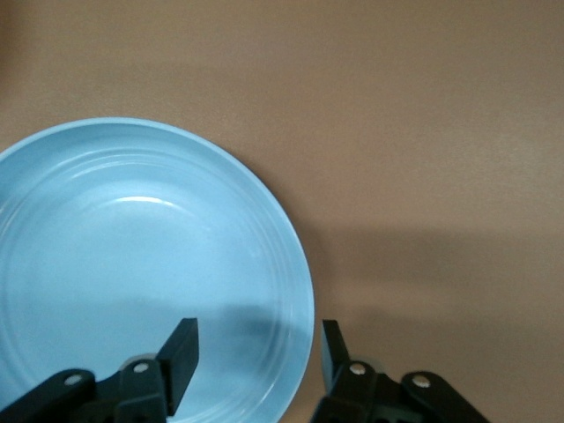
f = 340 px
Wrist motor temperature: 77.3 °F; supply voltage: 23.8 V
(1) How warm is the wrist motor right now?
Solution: The wrist motor is at 77.3 °F.
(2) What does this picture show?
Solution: It shows a robot's black gripper fingers above an empty light blue plate on a tan surface.
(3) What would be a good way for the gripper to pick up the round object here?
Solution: Pinch it gently by the rim with one finger on each side of the edge, and keep it level while lifting.
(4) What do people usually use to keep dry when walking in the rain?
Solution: An umbrella or a raincoat
(5) How far should the end effector advance along its axis to be level with the blue plate at (x=133, y=265)?
Solution: 3.1 cm.
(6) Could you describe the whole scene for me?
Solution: A round, light blue plate sits on a plain tan surface, partly cut off by the left edge of the photo. Two black gripper fingers with visible screws reach in from the bottom, one over the plate and the other to its right. Soft shadows fall across the surface on the right.
(7) In the wrist image, what vertical offset does the blue plate at (x=133, y=265) have from the end effector's pointing axis?
Solution: 2.7 cm up.
